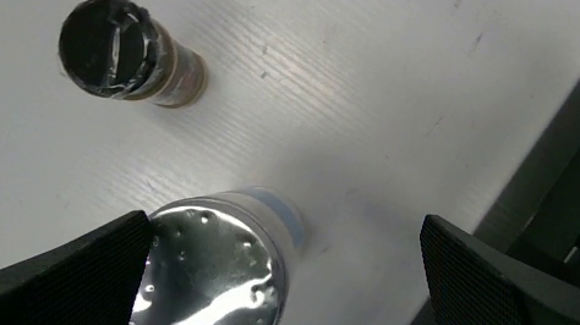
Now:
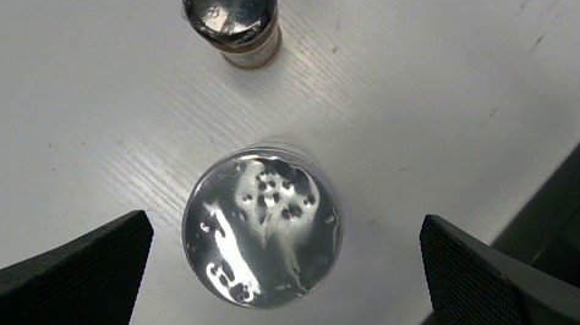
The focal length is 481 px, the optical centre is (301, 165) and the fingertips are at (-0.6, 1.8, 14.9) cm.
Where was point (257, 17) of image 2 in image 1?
[138, 64]
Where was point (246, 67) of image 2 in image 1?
[171, 106]
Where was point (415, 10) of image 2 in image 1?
[342, 23]
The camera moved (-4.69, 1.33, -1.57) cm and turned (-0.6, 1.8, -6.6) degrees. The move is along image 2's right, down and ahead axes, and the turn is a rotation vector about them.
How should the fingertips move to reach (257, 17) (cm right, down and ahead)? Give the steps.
Match in image 1: (138, 64)
Lens distortion: small
Corrected for the turn = (138, 64) rotated by (0.6, -1.8, 6.6) degrees = (134, 38)
Disparity in x = 134 - 257 = -123 px
Pixels from centre = 134 - 301 = -167 px
Depth = (focal length · move right - pixels from centre · move ahead) / disparity = (481 · (-4.69) - (-167) · (-1.57)) / (-123) = (-2255.89 - 262.19) / (-123) = -2518.08 / (-123) = 20.5 cm
Right of the camera = (x - centre x) · depth / focal length = (257 - 301) · 20.5 / 481 = -1.9 cm
Down from the camera = (y - centre y) · depth / focal length = (17 - 165) · 20.5 / 481 = -6.3 cm
From the fingertips = (right, down, depth) - fingertips = (-1.9, -6.3, 20.5) - (-0.6, 1.8, 14.9) = (-1.3, -8.1, 5.6) cm
Would the fingertips close on that exact spot? no
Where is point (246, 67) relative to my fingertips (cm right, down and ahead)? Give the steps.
Match in image 1: (171, 106)
Lens distortion: small
Corrected for the turn = (171, 106) rotated by (0.6, -1.8, 6.6) degrees = (163, 85)
Disparity in x = 163 - 246 = -83 px
Pixels from centre = 163 - 301 = -138 px
Depth = (focal length · move right - pixels from centre · move ahead) / disparity = (481 · (-4.69) - (-138) · (-1.57)) / (-83) = (-2255.89 - 216.66) / (-83) = -2472.55 / (-83) = 29.8 cm
Right of the camera = (x - centre x) · depth / focal length = (246 - 301) · 29.8 / 481 = -3.4 cm
Down from the camera = (y - centre y) · depth / focal length = (67 - 165) · 29.8 / 481 = -6.1 cm
From the fingertips = (right, down, depth) - fingertips = (-3.4, -6.1, 29.8) - (-0.6, 1.8, 14.9) = (-2.8, -7.9, 14.9) cm
Would the fingertips close on that exact spot? no
